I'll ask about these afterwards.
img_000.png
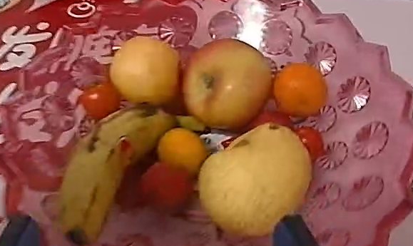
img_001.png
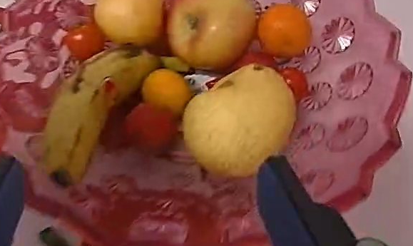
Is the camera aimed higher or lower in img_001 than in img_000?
Lower.
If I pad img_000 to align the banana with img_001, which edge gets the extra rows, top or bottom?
Bottom.
